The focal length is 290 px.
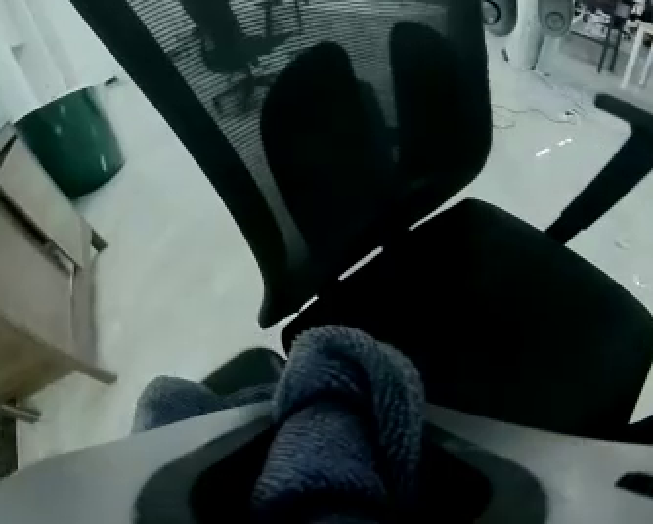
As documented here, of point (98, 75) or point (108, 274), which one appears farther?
point (98, 75)

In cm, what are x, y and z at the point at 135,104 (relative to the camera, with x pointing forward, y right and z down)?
(289.2, -225.0, -183.9)

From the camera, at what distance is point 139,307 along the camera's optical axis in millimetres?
1074

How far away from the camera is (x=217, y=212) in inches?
53.71

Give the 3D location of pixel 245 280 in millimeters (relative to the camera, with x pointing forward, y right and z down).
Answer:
(1088, -304, 70)

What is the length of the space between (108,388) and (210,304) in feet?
1.607

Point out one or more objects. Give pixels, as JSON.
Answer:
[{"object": "bunched dark blue cloth", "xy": [339, 423]}]

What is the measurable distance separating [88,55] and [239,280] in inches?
211.14

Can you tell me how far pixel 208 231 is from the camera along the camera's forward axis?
50.70 inches

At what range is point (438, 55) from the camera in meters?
0.314

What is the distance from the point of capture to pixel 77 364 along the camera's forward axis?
2.487 feet

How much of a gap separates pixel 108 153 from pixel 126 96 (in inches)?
100.49

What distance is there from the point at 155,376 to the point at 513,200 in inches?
65.17

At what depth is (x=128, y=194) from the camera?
162.6 centimetres

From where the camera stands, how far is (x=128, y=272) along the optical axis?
120.5cm

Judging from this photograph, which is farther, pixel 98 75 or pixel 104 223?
pixel 98 75

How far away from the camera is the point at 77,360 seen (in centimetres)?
75.0

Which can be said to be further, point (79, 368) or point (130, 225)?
point (130, 225)
